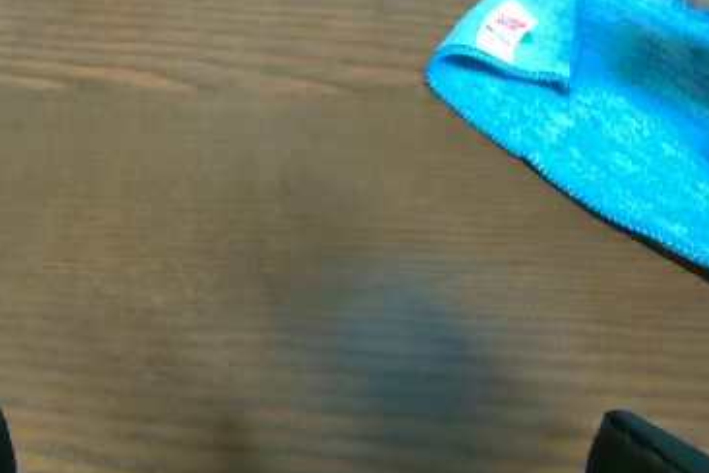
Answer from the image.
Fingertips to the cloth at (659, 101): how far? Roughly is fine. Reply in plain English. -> Straight-line range from the fingertips to the cloth at (659, 101): 0.28 m.
